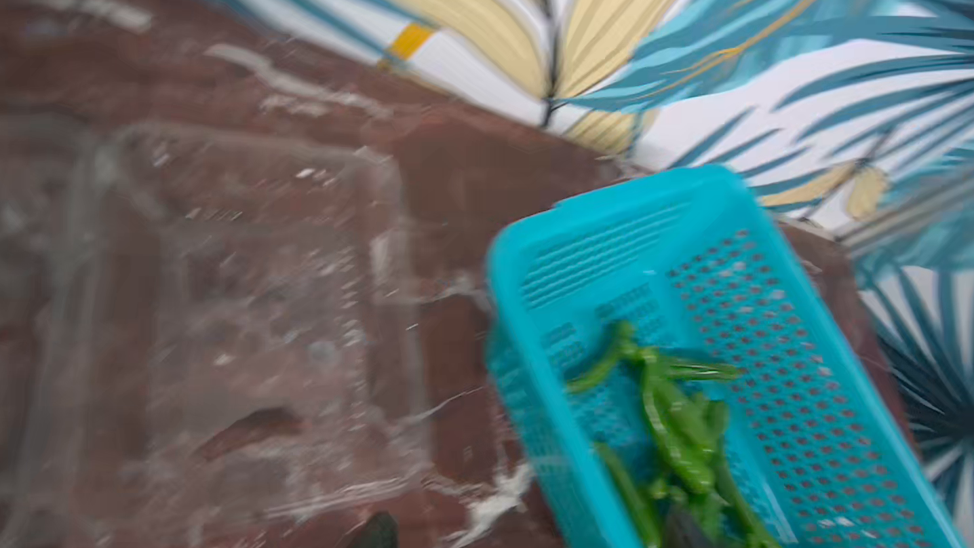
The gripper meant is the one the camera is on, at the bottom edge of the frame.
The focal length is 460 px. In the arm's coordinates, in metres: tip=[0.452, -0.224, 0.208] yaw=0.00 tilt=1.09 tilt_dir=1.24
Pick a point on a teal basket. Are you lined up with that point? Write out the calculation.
Teal basket: at (667, 251)
Spot straight below the gripper: (337, 541)
Offset right in the picture ≈ 0.237 m
Offset up in the picture ≈ 0.217 m
Picture right, in the arm's axes = (cos(yaw), sin(yaw)) = (cos(0.00), sin(0.00)) = (1.000, 0.000)
Picture up, in the arm's axes = (-sin(yaw), cos(yaw)) = (0.000, 1.000)
Move = offset right × picture right + offset up × picture up = 0.237 × (1.000, 0.000) + 0.217 × (0.000, 1.000) = (0.237, 0.217) m
New position = tip + move = (0.452, -0.224) + (0.237, 0.217) = (0.689, -0.007) m
Distance to move = √(0.237² + 0.217²) = 0.321 m
Lined up (within 0.02 m)? 0.321 ≥ 0.02, so no
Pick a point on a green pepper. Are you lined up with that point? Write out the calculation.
Green pepper: at (685, 461)
Spot straight below the gripper: (337, 541)
Offset right in the picture ≈ 0.218 m
Offset up in the picture ≈ 0.047 m
Picture right, in the arm's axes = (cos(yaw), sin(yaw)) = (cos(0.00), sin(0.00)) = (1.000, 0.000)
Picture up, in the arm's axes = (-sin(yaw), cos(yaw)) = (0.000, 1.000)
Move = offset right × picture right + offset up × picture up = 0.218 × (1.000, 0.000) + 0.047 × (0.000, 1.000) = (0.218, 0.047) m
New position = tip + move = (0.452, -0.224) + (0.218, 0.047) = (0.670, -0.177) m
Distance to move = √(0.218² + 0.047²) = 0.223 m
Lined up (within 0.02 m)? 0.223 ≥ 0.02, so no
